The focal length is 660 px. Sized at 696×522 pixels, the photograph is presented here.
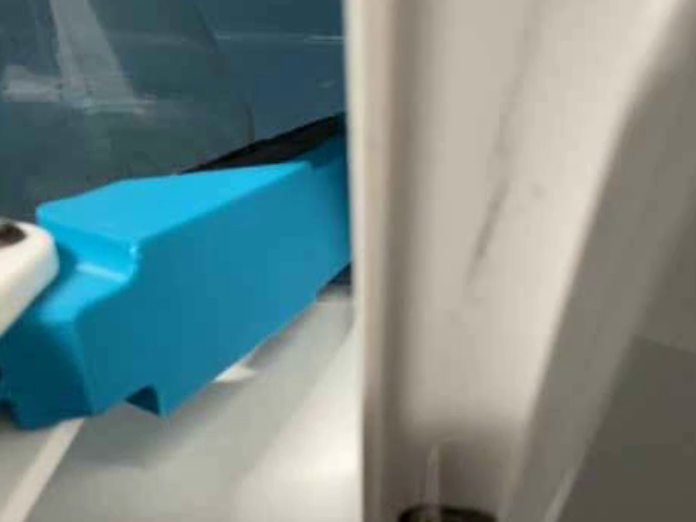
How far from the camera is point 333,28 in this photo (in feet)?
0.83

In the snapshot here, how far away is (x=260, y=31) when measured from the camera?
256 millimetres

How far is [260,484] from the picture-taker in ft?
0.45

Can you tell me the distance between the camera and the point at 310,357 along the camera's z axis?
6.21 inches

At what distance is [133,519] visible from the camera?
134mm

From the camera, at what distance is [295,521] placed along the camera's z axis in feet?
0.43

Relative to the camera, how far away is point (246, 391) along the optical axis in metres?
0.15

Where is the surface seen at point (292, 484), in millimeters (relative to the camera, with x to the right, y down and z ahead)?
(-11, 45, 137)

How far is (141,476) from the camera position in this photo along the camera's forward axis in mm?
140

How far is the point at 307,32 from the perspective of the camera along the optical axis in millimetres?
256

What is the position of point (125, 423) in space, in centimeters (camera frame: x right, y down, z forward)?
(-4.7, 3.5, 14.8)
